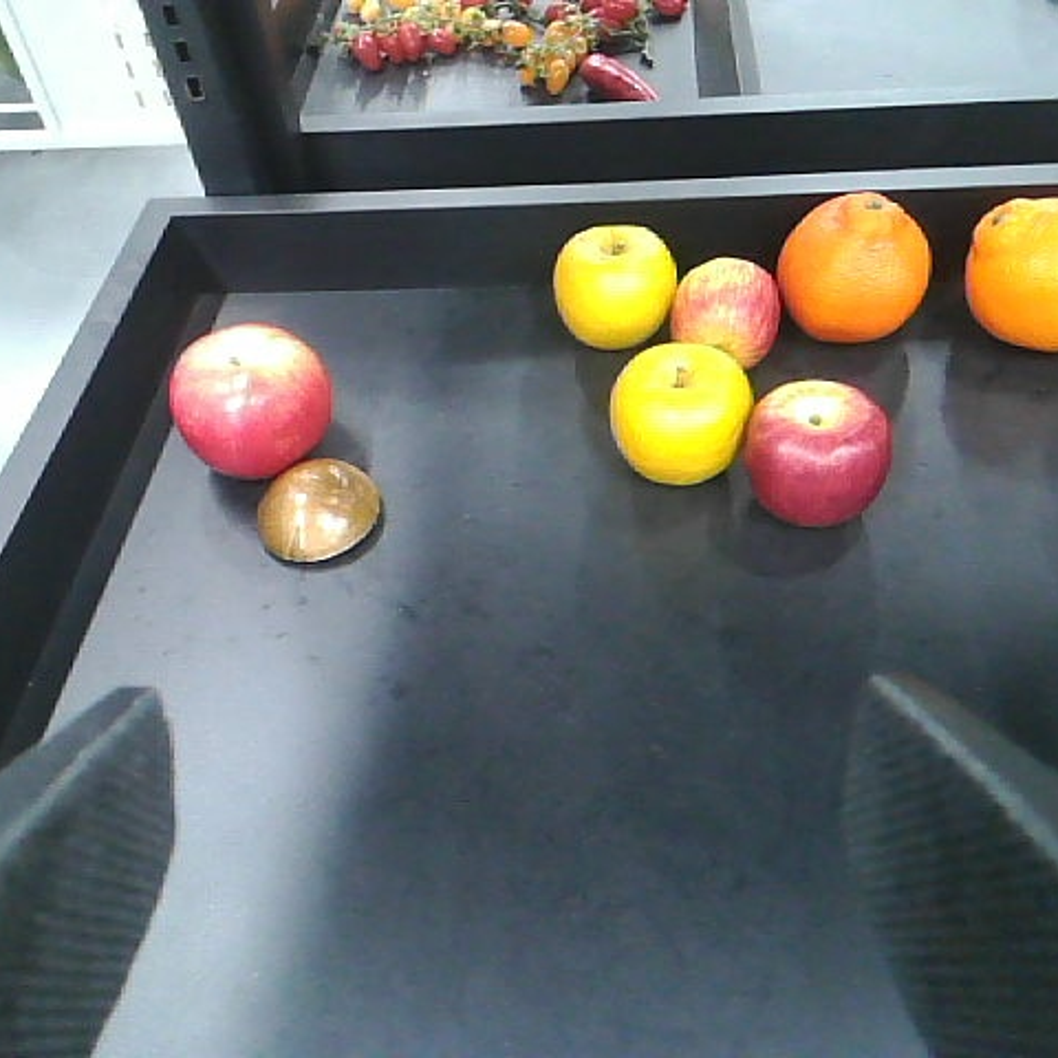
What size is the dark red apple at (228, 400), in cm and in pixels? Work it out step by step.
Real size ≈ 9.1 cm
Endpoints: (170, 400), (331, 400)
Size in pixels = 331 - 170 = 161 px
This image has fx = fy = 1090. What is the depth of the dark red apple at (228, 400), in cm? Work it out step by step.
Depth = focal length * real size / size in pixels = 1090 * 9.1 / 161 = 61.6 cm
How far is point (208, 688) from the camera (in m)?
0.569
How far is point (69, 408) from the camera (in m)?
0.638
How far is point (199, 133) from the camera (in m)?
0.748
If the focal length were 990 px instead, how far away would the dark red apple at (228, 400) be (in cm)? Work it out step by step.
Depth = focal length * real size / size in pixels = 990 * 9.1 / 161 = 56.0 cm
